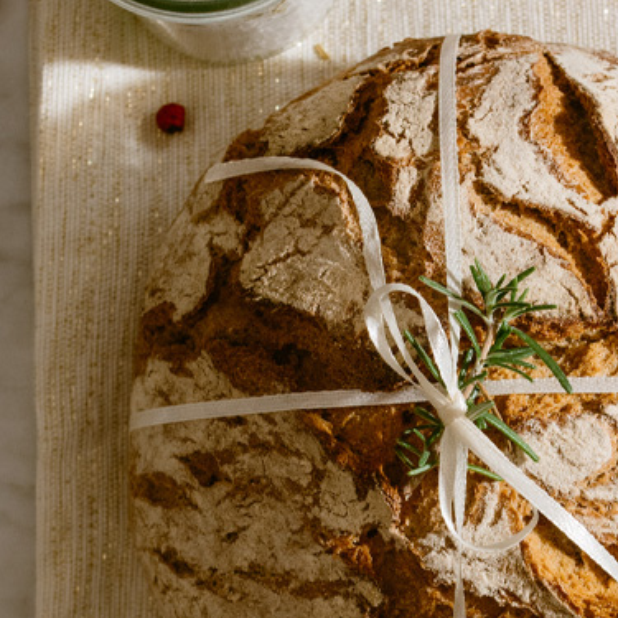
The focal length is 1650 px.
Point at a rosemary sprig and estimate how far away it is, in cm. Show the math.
Location: (480, 363)
Endpoints: (421, 475), (528, 267)
Size in the image = √((528 - 421)² + (475 - 267)²) = 234 px
Actual size ≈ 6.5 cm
Depth = focal length × actual size / size in the image = 1650 × 6.5 / 234 = 45.8 cm
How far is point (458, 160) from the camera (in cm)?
47.4
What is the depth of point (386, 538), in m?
0.465
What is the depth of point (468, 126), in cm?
47.9
